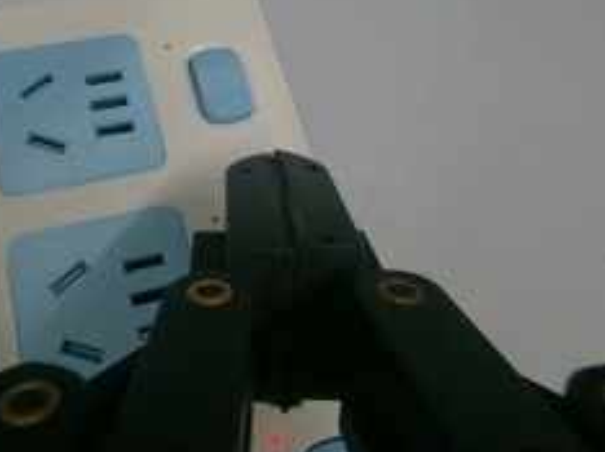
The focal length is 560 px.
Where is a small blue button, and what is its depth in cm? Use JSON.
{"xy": [221, 86], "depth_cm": 12.5}
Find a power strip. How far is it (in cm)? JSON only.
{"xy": [125, 91], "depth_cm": 12.2}
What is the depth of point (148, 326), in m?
0.105
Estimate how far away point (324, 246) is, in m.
0.077
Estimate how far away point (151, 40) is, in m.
0.128
